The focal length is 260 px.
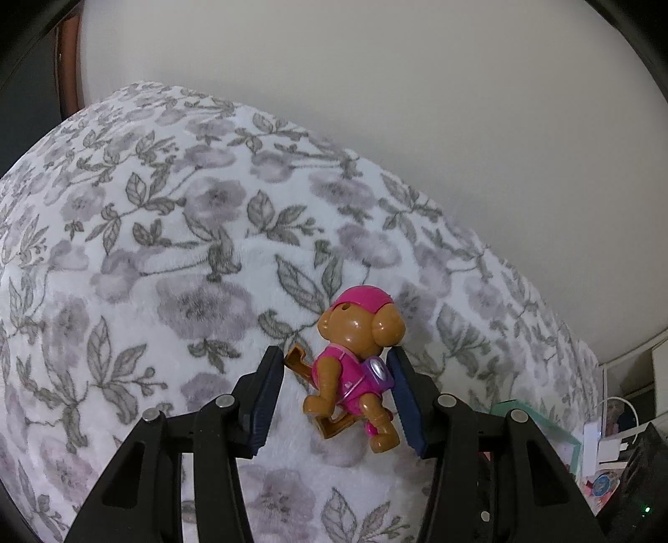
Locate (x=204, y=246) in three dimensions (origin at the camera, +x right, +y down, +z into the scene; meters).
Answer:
(-0.106, -0.033, 0.191)

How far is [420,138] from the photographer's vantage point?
0.933 ft

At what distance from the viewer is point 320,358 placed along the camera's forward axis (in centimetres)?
11.0

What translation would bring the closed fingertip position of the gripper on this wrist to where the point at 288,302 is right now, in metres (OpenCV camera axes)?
(-0.034, -0.023, 0.064)

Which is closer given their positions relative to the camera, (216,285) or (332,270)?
(216,285)

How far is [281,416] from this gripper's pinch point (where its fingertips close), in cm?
6.7

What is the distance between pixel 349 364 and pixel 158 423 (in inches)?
3.11

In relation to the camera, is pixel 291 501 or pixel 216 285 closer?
pixel 291 501

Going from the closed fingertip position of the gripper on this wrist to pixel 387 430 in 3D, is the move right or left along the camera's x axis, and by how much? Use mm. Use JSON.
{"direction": "right", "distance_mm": 24}

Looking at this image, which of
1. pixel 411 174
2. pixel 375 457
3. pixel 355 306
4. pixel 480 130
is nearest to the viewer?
pixel 355 306

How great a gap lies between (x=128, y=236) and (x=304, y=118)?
0.29 meters

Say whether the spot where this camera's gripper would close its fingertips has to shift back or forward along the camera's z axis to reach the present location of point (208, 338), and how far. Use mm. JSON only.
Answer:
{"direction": "forward", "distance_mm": 33}

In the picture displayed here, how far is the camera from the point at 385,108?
274 millimetres

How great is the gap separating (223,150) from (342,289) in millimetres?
219

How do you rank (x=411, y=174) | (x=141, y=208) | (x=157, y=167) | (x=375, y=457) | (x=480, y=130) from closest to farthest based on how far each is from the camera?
(x=375, y=457), (x=141, y=208), (x=157, y=167), (x=480, y=130), (x=411, y=174)

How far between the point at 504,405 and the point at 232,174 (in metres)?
0.36

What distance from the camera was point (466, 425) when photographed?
62 mm

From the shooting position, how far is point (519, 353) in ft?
0.81

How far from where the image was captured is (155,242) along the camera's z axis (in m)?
0.18

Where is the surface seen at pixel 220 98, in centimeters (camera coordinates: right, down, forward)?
(-18.8, -31.6, 31.4)

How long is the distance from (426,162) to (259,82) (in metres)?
0.29

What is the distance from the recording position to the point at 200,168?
230 mm

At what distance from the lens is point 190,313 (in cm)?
16.5

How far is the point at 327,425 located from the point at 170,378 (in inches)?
4.47

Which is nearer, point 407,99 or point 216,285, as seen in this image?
point 216,285

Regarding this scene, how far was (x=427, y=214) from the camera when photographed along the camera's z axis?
0.30 meters

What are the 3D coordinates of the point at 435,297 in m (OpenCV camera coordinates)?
(0.095, 0.009, 0.224)
